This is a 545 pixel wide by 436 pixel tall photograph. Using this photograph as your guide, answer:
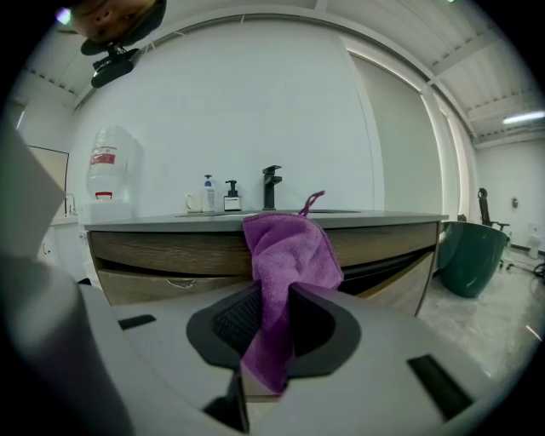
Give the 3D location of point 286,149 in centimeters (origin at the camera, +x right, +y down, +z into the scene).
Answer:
(6.2, -33.8, 59.1)

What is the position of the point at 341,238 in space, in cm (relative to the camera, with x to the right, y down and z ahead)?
(8.2, 2.4, 14.4)

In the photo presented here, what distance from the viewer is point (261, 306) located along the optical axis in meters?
0.09

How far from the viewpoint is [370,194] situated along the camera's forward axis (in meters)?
0.64

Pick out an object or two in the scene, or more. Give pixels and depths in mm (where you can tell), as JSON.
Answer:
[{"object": "sink cabinet", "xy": [170, 255], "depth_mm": 134}, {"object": "black faucet", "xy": [271, 186]}, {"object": "purple cloth", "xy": [285, 255], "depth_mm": 101}, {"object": "dark green tub", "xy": [468, 252]}]

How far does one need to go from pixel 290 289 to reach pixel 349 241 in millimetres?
102

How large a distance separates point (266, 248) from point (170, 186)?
0.75 m

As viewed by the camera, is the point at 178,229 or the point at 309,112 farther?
the point at 309,112

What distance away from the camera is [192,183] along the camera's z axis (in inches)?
22.87

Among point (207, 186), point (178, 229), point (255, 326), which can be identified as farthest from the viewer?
point (207, 186)

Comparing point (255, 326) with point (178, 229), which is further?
point (178, 229)

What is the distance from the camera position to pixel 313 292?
78 millimetres

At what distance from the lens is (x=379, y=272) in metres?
0.17

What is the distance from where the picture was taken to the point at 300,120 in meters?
0.58

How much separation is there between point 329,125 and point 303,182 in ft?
1.24

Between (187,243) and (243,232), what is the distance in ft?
0.23

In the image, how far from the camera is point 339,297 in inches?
2.69

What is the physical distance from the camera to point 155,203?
579 millimetres
